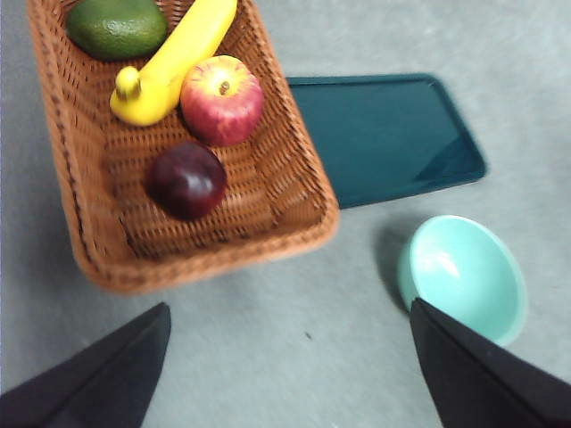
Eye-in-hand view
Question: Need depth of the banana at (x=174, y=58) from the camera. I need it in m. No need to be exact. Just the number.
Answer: 0.35

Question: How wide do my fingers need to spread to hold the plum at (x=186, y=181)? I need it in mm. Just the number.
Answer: 55

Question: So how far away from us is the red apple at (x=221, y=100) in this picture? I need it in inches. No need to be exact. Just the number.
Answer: 13

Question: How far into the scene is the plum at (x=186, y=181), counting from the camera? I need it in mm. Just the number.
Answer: 295

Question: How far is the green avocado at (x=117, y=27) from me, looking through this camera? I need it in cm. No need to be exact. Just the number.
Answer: 34

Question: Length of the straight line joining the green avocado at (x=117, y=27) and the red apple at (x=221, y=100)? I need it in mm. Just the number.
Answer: 113

